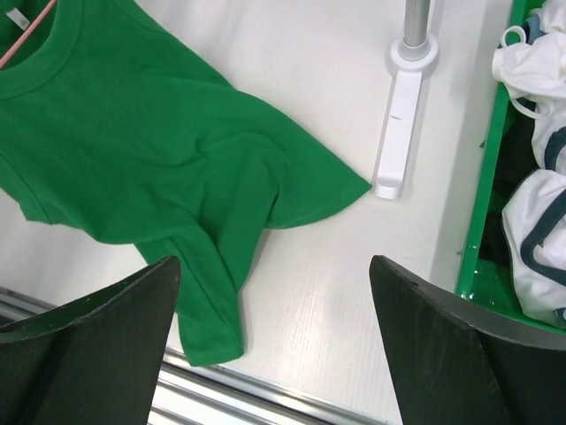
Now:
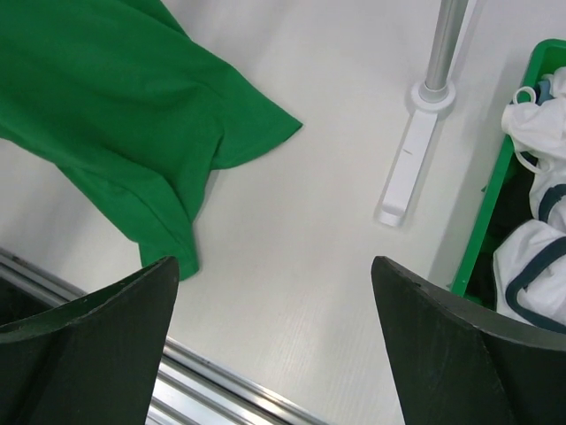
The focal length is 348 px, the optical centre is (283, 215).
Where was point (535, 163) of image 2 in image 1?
[533, 108]
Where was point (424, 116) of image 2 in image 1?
[407, 76]
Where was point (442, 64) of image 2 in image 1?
[419, 16]
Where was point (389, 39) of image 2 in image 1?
[359, 0]
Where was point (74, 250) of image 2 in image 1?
[68, 274]
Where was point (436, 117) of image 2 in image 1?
[421, 75]
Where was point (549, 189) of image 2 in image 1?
[553, 133]
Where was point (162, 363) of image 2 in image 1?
[176, 376]
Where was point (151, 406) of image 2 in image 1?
[172, 421]
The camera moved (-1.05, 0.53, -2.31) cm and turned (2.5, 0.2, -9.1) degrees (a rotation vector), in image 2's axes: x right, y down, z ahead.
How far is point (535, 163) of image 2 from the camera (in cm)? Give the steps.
In image 1: (533, 108)
Lens distortion: small
With the camera's turn undone = (533, 108) rotated by (-2.5, -0.2, 9.1) degrees = (541, 165)
Shift in x = 541 - 535 = 6 px, too small to triangulate
Depth ≈ 38.7 cm
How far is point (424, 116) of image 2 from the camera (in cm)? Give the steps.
In image 1: (407, 76)
Lens distortion: small
With the camera's turn undone = (407, 76) rotated by (-2.5, -0.2, 9.1) degrees = (423, 114)
Shift in y = 114 - 116 = -2 px, too small to triangulate
Depth ≈ 44.3 cm
